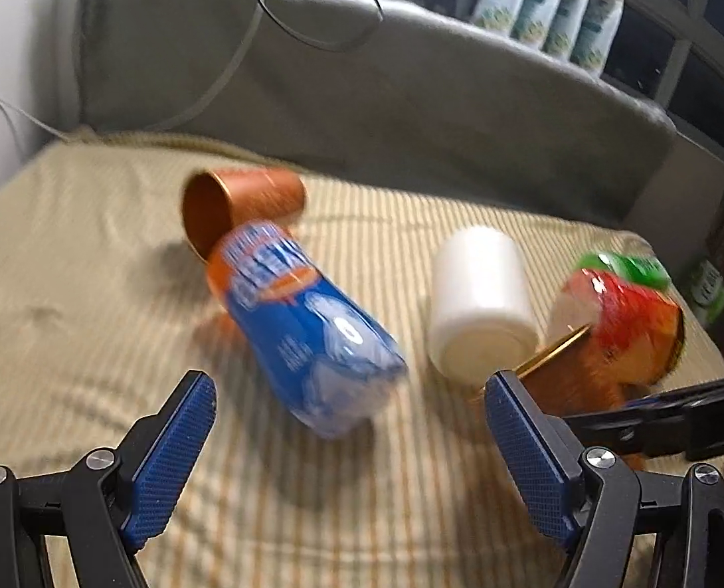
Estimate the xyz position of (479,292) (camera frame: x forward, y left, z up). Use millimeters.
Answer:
(242, -72, 1)

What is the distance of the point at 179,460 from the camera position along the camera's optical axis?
0.089 meters

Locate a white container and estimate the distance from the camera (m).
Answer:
[481, 303], 0.234 m

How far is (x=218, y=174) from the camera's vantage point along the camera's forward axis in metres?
0.265

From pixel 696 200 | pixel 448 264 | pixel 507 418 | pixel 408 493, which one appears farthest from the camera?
pixel 696 200

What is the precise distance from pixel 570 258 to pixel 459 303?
26.7cm

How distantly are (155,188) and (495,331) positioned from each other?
1.064 feet

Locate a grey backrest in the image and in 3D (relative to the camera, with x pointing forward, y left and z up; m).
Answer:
(425,90), at (0.435, -0.076, 0.237)

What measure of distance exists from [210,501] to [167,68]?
447 mm

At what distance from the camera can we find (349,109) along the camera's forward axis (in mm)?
445

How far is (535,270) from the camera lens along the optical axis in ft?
1.295

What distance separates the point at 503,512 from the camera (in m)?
0.202

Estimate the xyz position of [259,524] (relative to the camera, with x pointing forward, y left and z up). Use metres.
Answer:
(0.172, 0.049, -0.113)

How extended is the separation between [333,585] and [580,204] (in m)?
0.589

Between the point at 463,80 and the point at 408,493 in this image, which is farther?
the point at 463,80

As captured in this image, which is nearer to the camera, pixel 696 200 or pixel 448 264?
pixel 448 264

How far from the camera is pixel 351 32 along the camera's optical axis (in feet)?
1.250

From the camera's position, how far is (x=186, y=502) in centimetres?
17.0

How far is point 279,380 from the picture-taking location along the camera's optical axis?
0.643 ft
